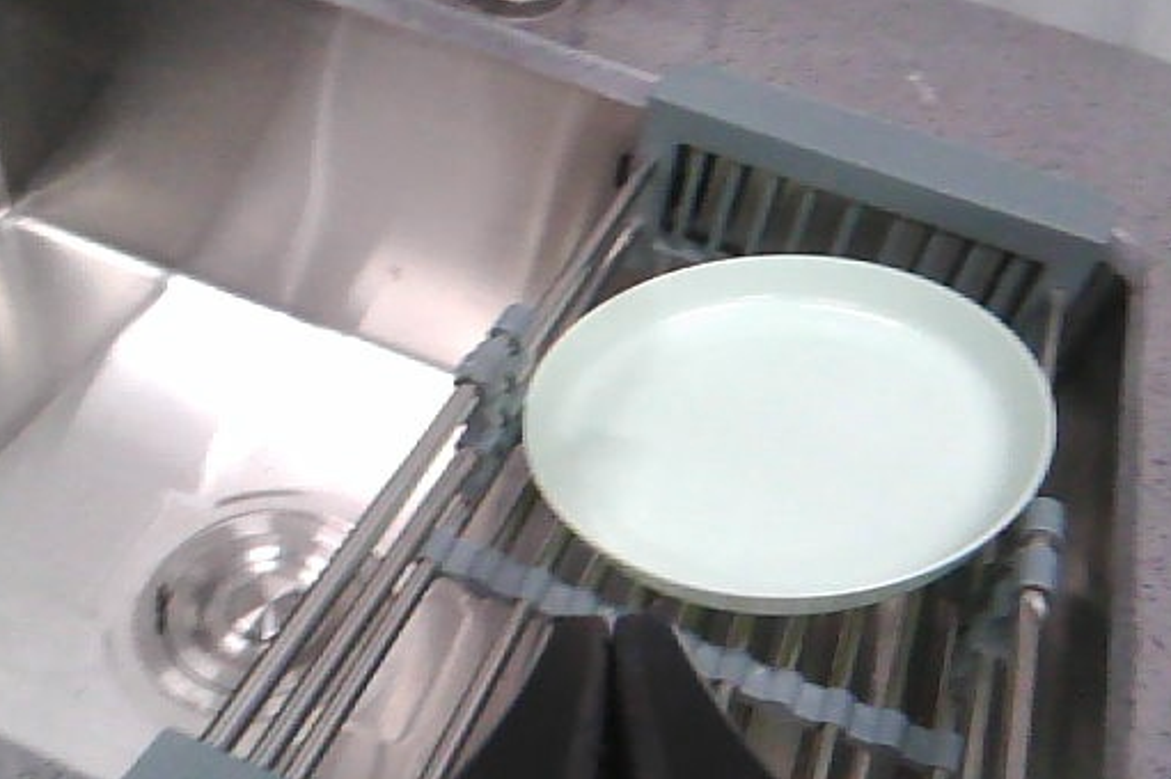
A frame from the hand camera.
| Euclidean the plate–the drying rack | 10.3 cm. |
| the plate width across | 17.6 cm. |
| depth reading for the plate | 40.4 cm. |
